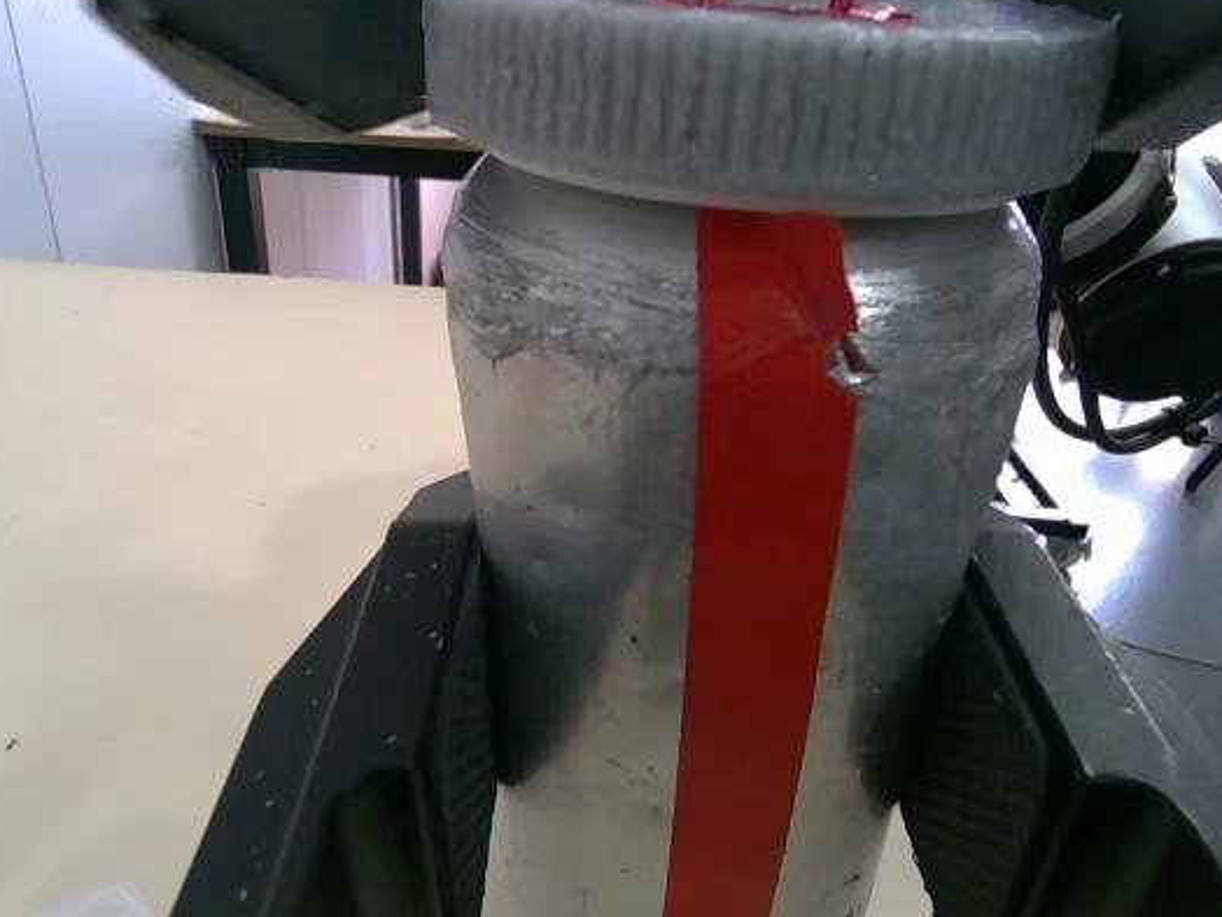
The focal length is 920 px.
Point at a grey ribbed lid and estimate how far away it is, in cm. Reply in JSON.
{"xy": [959, 106], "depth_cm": 5.5}
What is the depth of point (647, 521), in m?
0.062
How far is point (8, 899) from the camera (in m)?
0.226
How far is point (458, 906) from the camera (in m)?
0.067
